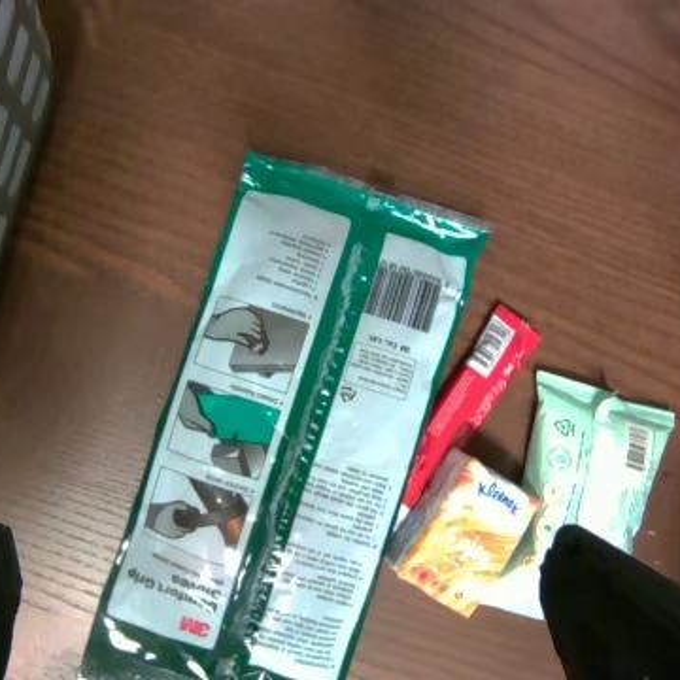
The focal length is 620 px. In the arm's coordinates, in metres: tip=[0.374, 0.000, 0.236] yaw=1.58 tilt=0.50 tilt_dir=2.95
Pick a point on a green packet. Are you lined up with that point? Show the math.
Green packet: at (238, 592)
Where the gripper would land: (228, 419)
Error right in the picture ≈ 0.006 m
Error up in the picture ≈ -0.090 m
Picture right, in the arm's axes = (cos(yaw), sin(yaw)) = (cos(1.58), sin(1.58)) = (-0.009, 1.000)
Picture up, in the arm's axes = (-sin(yaw), cos(yaw)) = (-1.000, -0.009)
Move = error right × picture right + error up × picture up = 0.006 × (-0.009, 1.000) + (-0.090) × (-1.000, -0.009) = (0.090, 0.007) m
New position = tip + move = (0.374, 0.000) + (0.090, 0.007) = (0.464, 0.007) m
Length of the move = √(0.090² + 0.007²) = 0.090 m
Lined up (within 0.02 m)? 0.090 ≥ 0.02, so no
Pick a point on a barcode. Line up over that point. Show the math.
Barcode: at (407, 291)
Where the gripper would land: (228, 419)
Error right in the picture ≈ 0.093 m
Error up in the picture ≈ 0.068 m
Picture right, in the arm's axes = (cos(yaw), sin(yaw)) = (cos(1.58), sin(1.58)) = (-0.009, 1.000)
Picture up, in the arm's axes = (-sin(yaw), cos(yaw)) = (-1.000, -0.009)
Move = error right × picture right + error up × picture up = 0.093 × (-0.009, 1.000) + 0.068 × (-1.000, -0.009) = (-0.069, 0.092) m
New position = tip + move = (0.374, 0.000) + (-0.069, 0.092) = (0.305, 0.092) m
Length of the move = √((-0.069)² + 0.092²) = 0.115 m
Lined up to begin with (within 0.02 m)? 0.115 ≥ 0.02, so no
